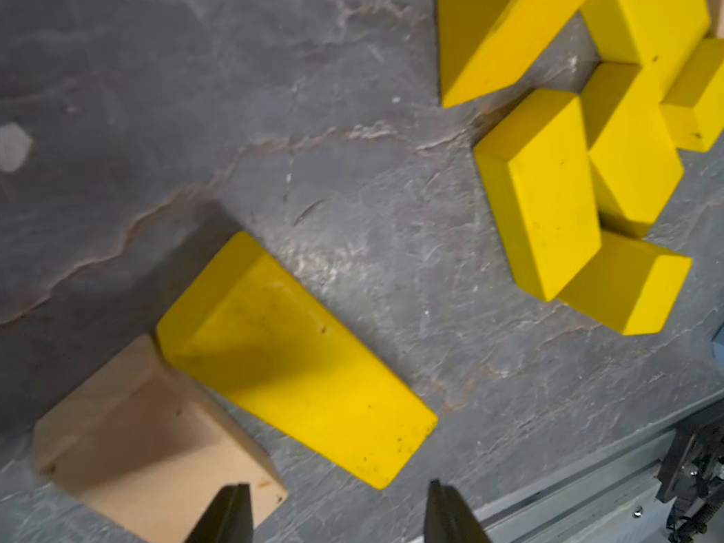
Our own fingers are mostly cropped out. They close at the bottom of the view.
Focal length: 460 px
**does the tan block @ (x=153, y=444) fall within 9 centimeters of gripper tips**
yes

